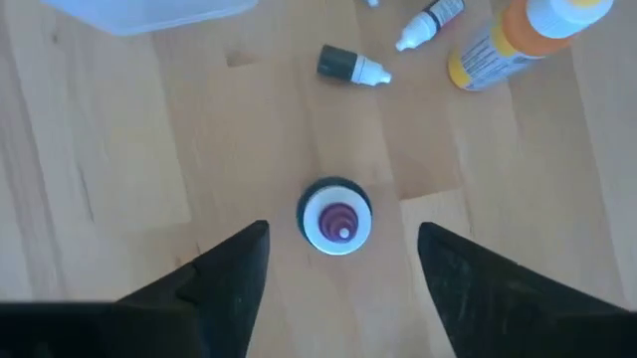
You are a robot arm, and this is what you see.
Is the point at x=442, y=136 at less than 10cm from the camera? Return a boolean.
False
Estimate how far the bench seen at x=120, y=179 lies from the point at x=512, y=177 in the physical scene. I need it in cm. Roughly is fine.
27
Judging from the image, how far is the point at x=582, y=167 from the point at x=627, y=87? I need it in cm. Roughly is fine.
6
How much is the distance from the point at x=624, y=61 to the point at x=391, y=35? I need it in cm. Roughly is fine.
16
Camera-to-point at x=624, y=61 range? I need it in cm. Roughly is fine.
22
